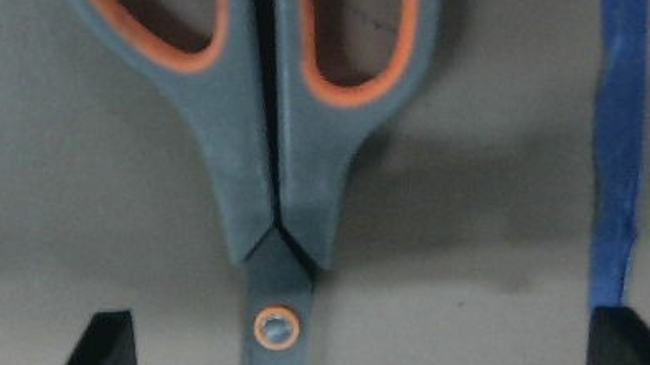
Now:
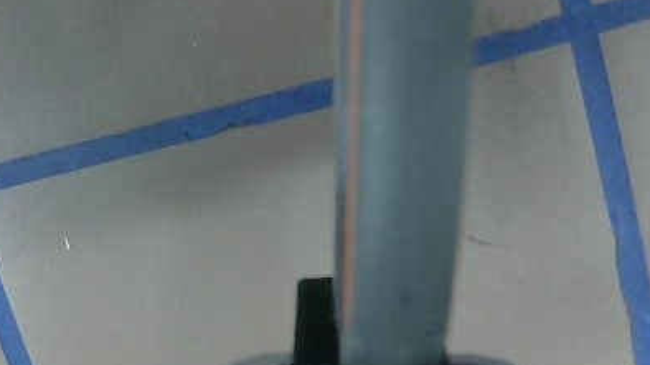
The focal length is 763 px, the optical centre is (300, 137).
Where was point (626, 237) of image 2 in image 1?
[626, 25]
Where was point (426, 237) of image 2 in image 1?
moved
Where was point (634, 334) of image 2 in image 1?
[604, 189]
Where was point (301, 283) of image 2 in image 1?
on the gripper
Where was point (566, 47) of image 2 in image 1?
out of view
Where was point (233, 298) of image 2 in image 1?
out of view
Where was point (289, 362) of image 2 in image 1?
on the gripper
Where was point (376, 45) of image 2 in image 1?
moved
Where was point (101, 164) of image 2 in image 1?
out of view
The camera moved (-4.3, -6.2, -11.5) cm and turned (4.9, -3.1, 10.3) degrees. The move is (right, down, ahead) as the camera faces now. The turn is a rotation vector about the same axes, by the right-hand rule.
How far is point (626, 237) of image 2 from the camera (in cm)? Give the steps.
In image 1: (626, 25)
Lens distortion: small
With the camera's turn undone = (626, 25) rotated by (-4.9, 3.1, -10.3) degrees = (651, 28)
Shift in y = 28 - 237 = -209 px
Pixels from centre = 28 - 137 = -109 px
Depth = (focal length * move down - pixels from centre * move ahead) / shift = (763 * (-6.2) - (-109) * (-11.5)) / (-209) = (-4730.6 - 1253.5) / (-209) = -5984.1 / (-209) = 28.6 cm
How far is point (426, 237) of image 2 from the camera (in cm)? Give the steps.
In image 1: it moved, so can't triangulate
Depth: about 10.7 cm
